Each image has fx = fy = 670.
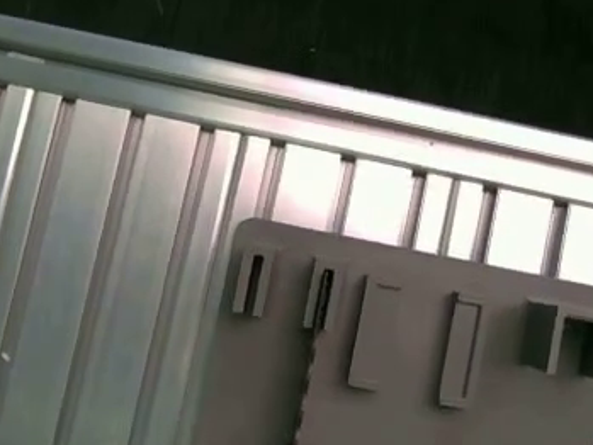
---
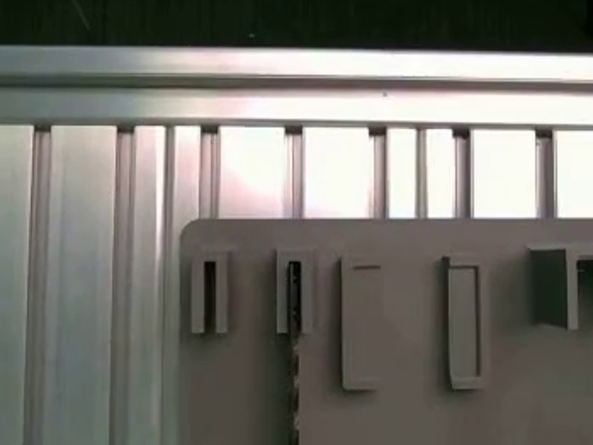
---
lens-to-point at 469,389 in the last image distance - 31 cm.
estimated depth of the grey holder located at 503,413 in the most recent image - 31 cm.
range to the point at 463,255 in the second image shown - 30 cm.
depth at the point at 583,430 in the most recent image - 30 cm.
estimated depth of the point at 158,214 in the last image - 32 cm.
